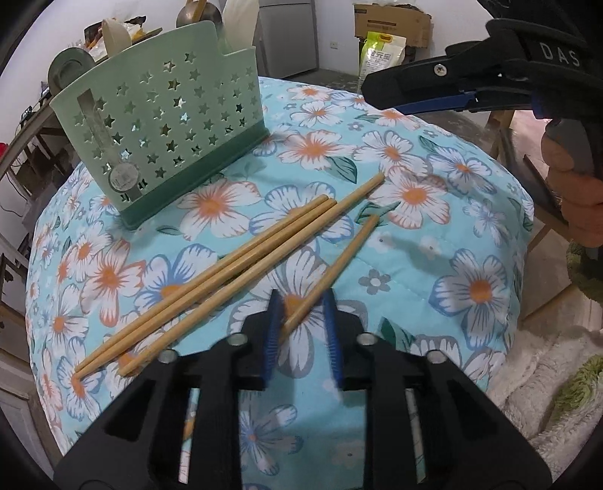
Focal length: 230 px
the green basket seen at (162, 123) ↔ the surface at (323, 188) distance: 0.137m
depth at the flowered cloth seen at (471, 233): 0.137m
z offset the surface at (341, 103) from the surface at (323, 188): 0.083m
the surface at (354, 51) distance to camera: 1.522m
measured depth of the green basket seen at (162, 123): 0.137m
the surface at (120, 166) depth from viewpoint: 0.130m
the surface at (488, 178) distance to camera: 0.168m
